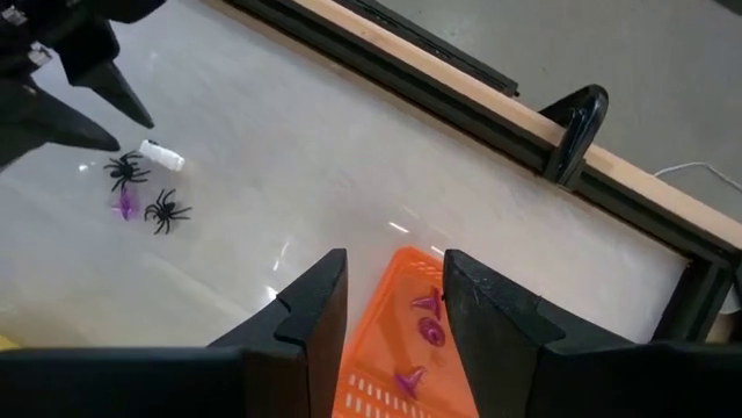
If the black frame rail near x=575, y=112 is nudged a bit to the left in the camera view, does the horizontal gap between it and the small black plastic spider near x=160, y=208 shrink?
yes
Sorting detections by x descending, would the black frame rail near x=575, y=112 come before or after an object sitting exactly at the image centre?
before
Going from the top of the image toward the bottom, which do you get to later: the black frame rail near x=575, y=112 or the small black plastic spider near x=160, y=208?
the small black plastic spider
